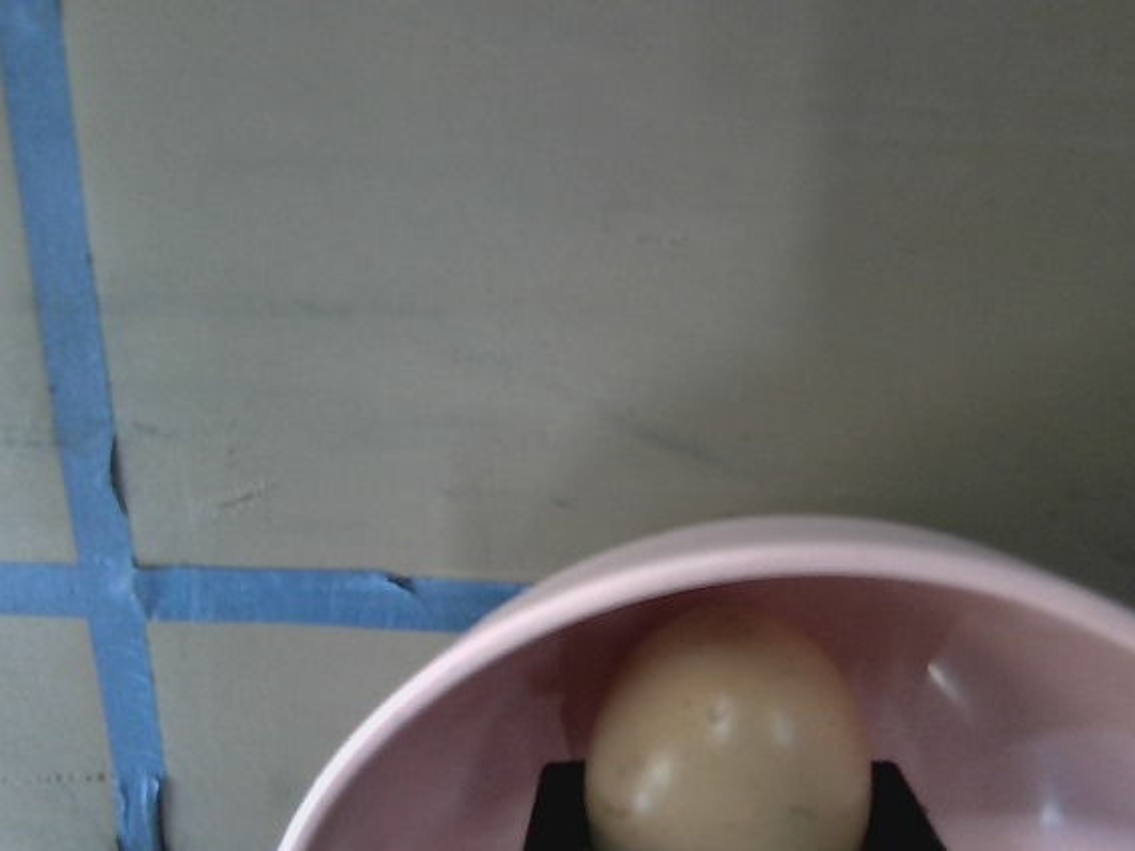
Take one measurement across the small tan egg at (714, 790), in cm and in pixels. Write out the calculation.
True size ≈ 3.9 cm
Edges: (586, 790), (869, 790)
Apparent size = 869 − 586 = 283 px
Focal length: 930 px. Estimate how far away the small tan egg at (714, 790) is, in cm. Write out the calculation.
Depth = focal length × true size ÷ apparent size = 930 × 3.9 ÷ 283 = 12.8 cm
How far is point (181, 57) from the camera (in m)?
0.132
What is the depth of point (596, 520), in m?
0.150
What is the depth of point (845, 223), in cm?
13.6
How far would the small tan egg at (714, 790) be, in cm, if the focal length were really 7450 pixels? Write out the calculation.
Depth = focal length × true size ÷ apparent size = 7450 × 3.9 ÷ 283 = 102.7 cm
